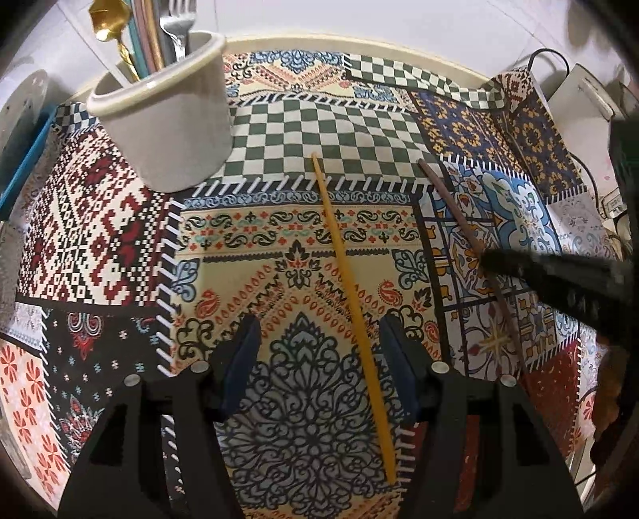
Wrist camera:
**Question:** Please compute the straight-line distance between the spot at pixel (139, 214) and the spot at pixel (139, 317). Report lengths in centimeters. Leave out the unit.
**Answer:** 8

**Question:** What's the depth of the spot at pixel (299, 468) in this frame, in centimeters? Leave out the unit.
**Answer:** 10

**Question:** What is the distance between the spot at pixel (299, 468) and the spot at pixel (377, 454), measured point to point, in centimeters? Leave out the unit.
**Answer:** 5

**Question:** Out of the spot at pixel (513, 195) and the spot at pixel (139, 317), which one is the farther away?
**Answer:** spot at pixel (513, 195)

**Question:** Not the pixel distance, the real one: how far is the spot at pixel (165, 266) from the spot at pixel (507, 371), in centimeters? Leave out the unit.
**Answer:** 26

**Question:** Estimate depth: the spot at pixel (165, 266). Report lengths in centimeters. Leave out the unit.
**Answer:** 13

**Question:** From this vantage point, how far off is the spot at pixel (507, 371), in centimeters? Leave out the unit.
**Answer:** 14

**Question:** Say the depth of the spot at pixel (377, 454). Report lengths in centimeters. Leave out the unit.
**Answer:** 11

